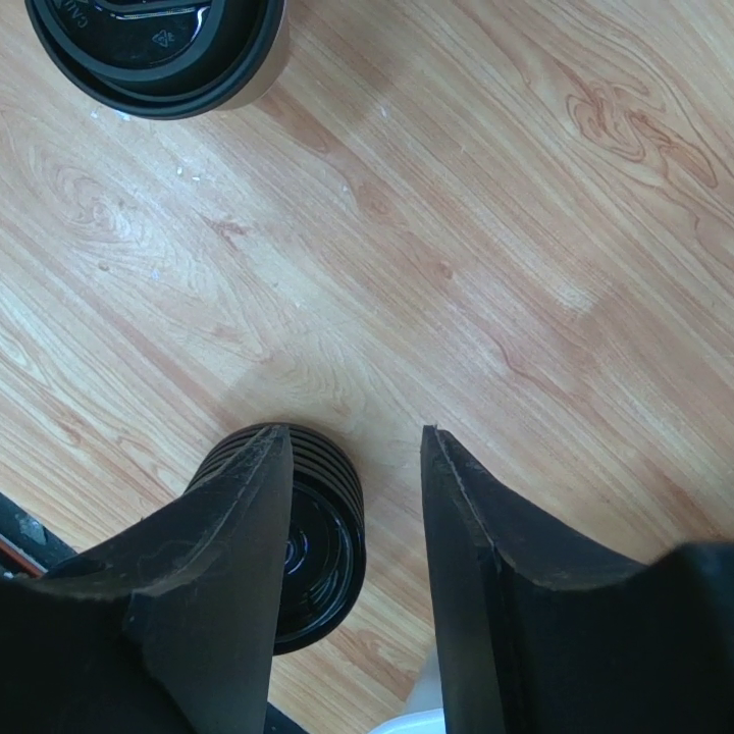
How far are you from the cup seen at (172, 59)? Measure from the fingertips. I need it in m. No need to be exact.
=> ~0.14 m
